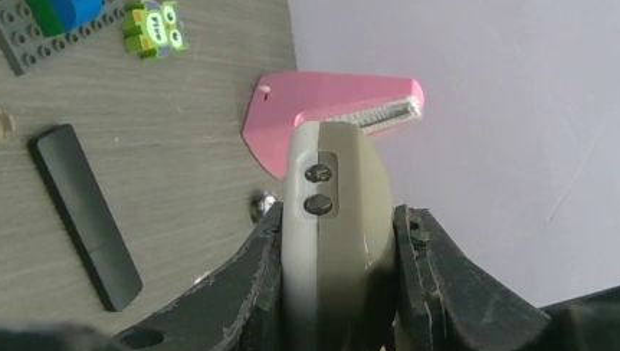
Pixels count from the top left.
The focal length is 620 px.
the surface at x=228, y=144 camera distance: 701 mm
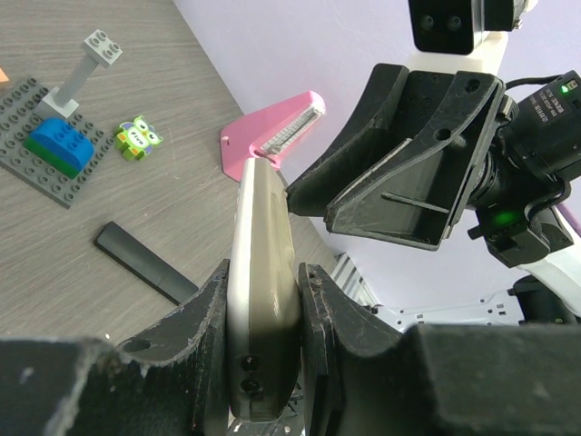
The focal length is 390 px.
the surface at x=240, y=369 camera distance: 102 mm
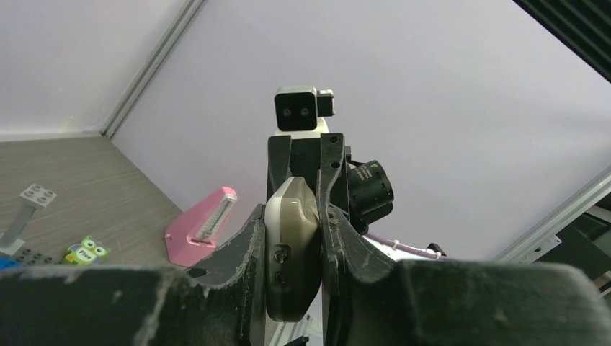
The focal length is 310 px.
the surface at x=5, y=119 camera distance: 638 mm
